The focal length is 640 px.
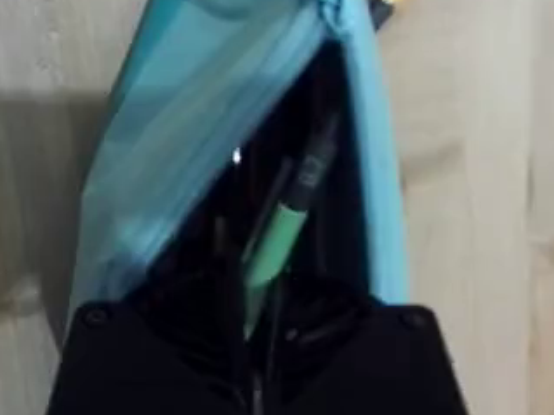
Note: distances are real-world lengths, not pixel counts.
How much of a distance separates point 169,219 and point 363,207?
0.199 feet

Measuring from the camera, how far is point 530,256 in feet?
1.147

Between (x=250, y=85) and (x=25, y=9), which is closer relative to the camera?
(x=250, y=85)

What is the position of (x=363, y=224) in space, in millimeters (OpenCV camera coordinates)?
(27, 5, 198)

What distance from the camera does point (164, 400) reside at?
13.4 centimetres

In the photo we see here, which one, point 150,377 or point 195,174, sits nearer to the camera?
point 150,377

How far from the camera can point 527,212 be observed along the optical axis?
13.50 inches

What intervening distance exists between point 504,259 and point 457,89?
0.097m

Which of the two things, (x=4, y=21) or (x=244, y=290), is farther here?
(x=4, y=21)

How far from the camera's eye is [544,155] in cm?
34.1

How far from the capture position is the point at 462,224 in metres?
0.323

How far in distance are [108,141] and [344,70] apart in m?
0.090

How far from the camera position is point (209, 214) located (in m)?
0.191

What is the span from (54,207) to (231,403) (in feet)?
0.422

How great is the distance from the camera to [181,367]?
0.143 metres

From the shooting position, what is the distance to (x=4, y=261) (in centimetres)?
22.6

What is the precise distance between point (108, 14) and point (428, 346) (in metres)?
0.161

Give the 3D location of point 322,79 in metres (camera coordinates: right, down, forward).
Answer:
(0.013, -0.038, 0.188)

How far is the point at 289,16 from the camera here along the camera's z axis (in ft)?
0.601

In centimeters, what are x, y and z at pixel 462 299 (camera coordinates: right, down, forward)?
(9.6, 4.8, 33.3)

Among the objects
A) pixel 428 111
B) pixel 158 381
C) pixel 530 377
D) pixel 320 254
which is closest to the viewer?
pixel 158 381

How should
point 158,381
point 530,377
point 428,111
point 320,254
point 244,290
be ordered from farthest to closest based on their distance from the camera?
point 530,377 → point 428,111 → point 320,254 → point 244,290 → point 158,381

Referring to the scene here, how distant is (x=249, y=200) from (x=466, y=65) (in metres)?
0.165
